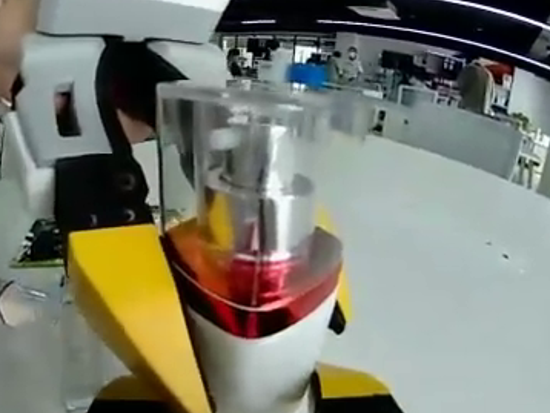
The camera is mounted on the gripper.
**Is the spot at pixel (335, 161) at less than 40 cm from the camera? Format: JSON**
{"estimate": false}

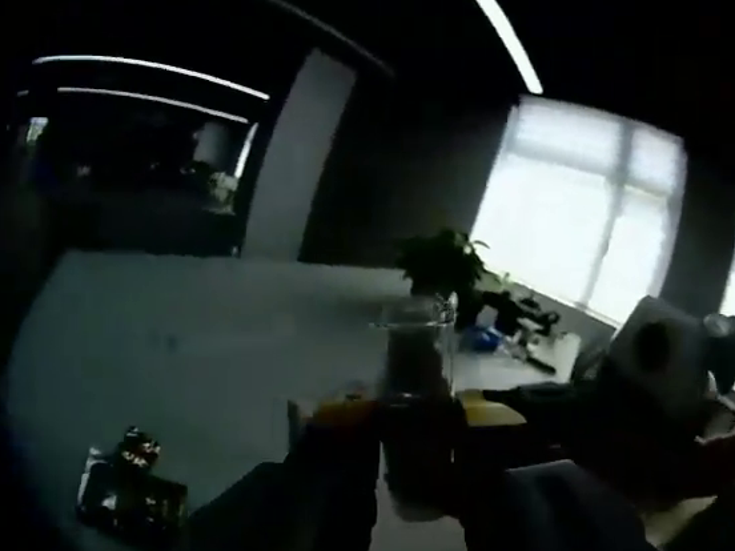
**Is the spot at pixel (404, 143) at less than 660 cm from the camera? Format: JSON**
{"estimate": true}

